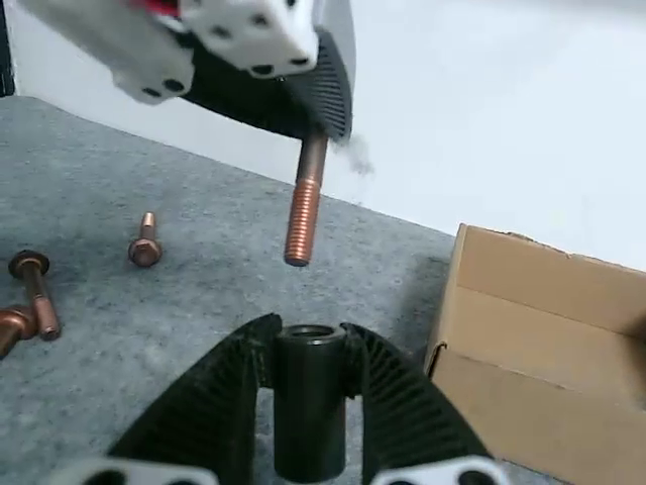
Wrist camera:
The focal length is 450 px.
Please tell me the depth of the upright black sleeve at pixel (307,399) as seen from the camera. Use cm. About 11.0 centimetres.
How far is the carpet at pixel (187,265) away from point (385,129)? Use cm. Around 22.4 centimetres.
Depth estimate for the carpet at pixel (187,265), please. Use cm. About 31.9 centimetres.
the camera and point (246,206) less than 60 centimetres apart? yes
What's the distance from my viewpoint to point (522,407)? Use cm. It's 19.0 centimetres away.
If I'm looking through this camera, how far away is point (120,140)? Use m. I'd say 0.543 metres.
